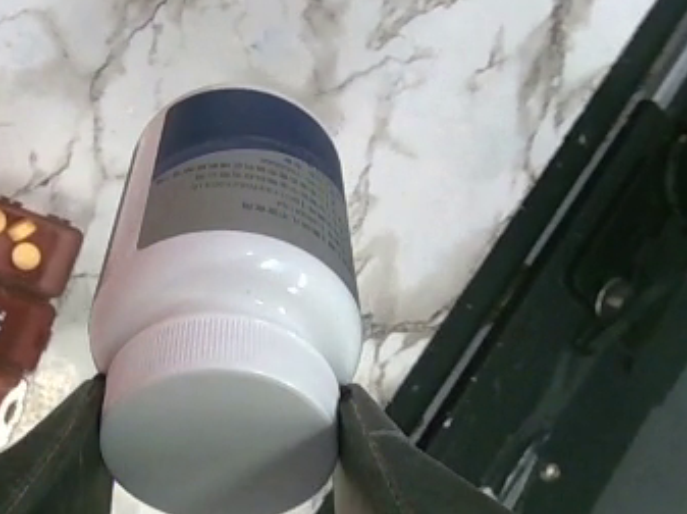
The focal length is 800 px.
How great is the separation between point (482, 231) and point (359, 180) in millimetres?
75

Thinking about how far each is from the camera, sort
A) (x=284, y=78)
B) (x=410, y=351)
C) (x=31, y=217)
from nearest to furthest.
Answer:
(x=31, y=217) → (x=284, y=78) → (x=410, y=351)

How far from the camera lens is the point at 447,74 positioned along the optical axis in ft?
1.25

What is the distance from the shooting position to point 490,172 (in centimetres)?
40.1

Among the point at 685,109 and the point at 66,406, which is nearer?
the point at 66,406

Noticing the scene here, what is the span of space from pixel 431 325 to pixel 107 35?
0.20 meters

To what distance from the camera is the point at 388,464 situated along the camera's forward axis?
0.10 m

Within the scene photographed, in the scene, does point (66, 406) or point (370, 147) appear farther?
point (370, 147)

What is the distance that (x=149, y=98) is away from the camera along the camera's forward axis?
1.024ft

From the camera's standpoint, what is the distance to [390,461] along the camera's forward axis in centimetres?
10.1

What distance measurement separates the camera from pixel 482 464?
423 mm

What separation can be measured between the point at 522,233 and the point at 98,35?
9.13 inches

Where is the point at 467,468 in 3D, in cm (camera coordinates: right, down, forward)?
(6.4, 11.0, 41.9)

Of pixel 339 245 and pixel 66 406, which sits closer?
pixel 66 406

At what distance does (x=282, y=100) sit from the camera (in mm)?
179

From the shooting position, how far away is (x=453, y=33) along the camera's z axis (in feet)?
1.25

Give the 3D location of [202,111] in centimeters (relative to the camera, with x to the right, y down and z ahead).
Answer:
(-3.0, -3.1, 17.0)

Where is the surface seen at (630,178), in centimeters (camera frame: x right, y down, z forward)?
(15.1, -4.1, 44.2)

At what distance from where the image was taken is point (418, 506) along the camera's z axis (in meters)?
0.09

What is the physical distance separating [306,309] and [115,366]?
3.3cm

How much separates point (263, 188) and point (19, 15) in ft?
0.62

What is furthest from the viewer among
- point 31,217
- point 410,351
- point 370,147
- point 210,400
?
point 410,351

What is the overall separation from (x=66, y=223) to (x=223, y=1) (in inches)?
4.42
